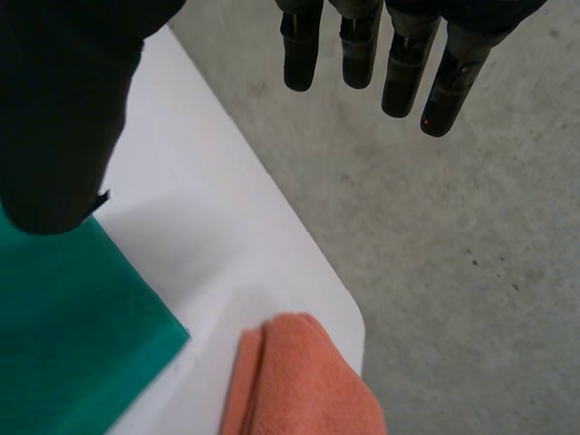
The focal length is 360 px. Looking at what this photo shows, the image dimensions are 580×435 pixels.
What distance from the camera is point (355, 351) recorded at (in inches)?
21.13

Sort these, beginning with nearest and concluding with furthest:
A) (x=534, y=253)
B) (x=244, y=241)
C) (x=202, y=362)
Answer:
(x=202, y=362) < (x=244, y=241) < (x=534, y=253)

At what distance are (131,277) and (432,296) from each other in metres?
0.517

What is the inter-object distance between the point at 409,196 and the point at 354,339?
0.797 ft

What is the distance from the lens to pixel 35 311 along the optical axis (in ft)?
0.550

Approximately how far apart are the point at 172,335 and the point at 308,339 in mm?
120

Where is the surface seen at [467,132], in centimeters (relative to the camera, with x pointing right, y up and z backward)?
(26.8, 12.1, -52.7)

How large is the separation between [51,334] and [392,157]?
0.507 metres

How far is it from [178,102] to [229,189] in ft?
0.448

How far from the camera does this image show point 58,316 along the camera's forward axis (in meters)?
0.175

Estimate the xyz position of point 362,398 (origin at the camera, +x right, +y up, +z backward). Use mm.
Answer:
(71, -174, -336)

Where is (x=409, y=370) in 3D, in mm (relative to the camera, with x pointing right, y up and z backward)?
(229, -291, -664)

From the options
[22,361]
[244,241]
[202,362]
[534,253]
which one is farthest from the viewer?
[534,253]

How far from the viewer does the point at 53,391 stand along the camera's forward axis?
162 millimetres

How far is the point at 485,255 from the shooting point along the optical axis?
569 mm

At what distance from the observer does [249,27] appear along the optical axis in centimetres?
56.5

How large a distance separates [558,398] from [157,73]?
819 millimetres

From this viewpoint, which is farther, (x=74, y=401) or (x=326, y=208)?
(x=326, y=208)

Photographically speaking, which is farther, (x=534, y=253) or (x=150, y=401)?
(x=534, y=253)

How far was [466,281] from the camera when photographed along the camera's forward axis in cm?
59.0

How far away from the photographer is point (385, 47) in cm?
52.0

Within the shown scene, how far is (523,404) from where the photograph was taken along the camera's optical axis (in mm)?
624

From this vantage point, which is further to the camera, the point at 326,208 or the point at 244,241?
the point at 326,208
